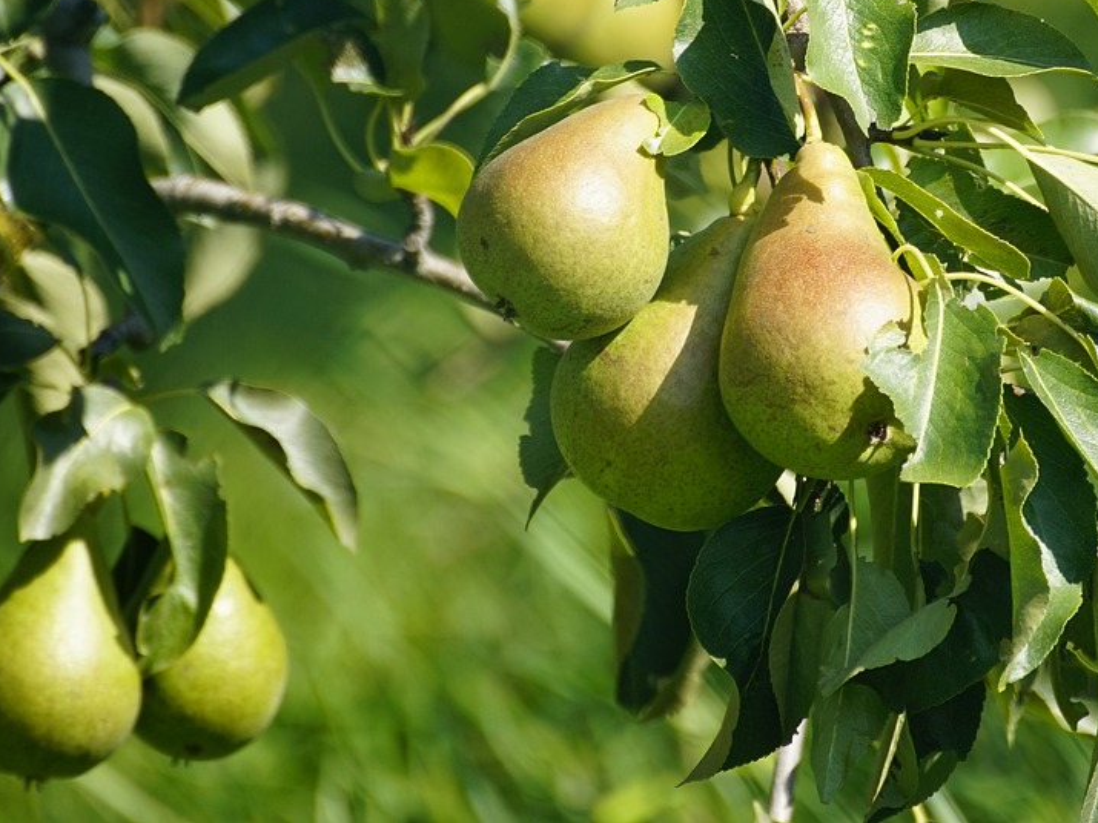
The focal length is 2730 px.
In the real world, the longest dimension of the dark green leaf at pixel 95,191 is about 3.7 in.
In the real world, the longest dimension of the pear at pixel 813,327 is about 3.4 in.
The real-world width of the pear fruit cluster at pixel 696,321 is close to 5.4 in.
A gripper closing on the pear at pixel 813,327 needs an opening of about 1.9 in.
The dark green leaf at pixel 95,191 sits 35.8 in from the camera.
